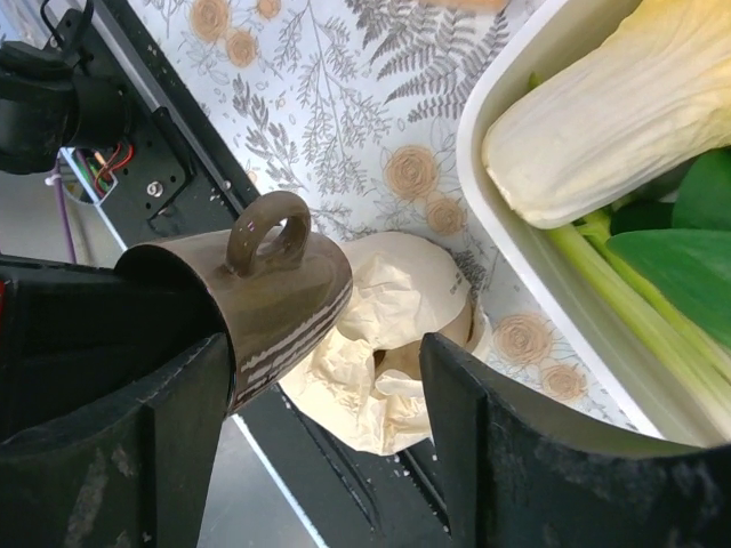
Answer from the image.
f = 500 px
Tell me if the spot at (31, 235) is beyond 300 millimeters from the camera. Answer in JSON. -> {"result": true}
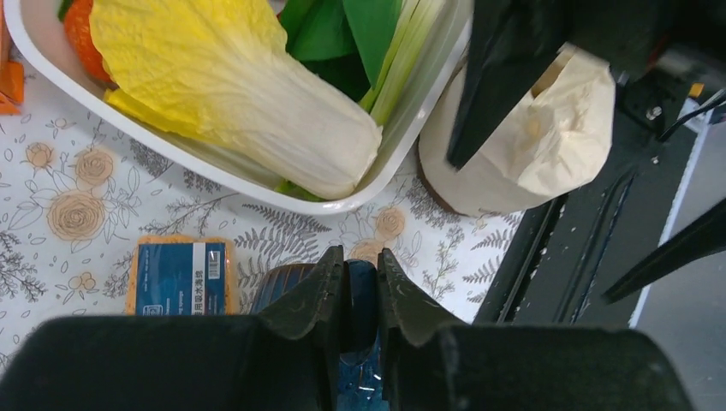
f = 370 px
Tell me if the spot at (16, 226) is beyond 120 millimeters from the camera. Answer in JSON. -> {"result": true}
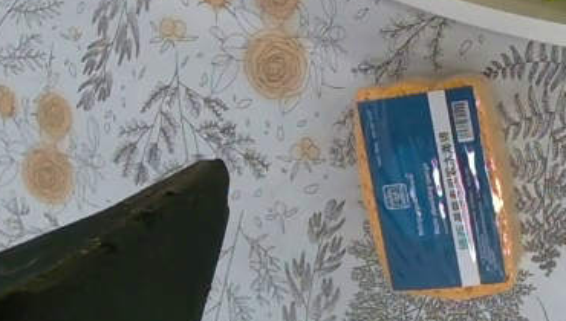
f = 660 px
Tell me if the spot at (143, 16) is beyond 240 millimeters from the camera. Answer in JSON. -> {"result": true}
